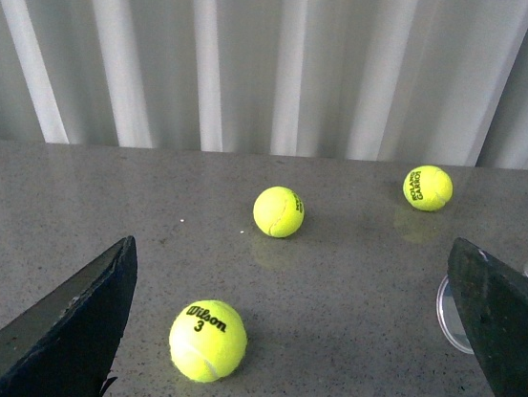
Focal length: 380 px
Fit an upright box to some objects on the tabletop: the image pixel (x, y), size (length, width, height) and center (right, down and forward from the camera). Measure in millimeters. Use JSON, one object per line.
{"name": "yellow tennis ball", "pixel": [207, 340], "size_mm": [64, 48, 62], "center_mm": [-49, 133, 344]}

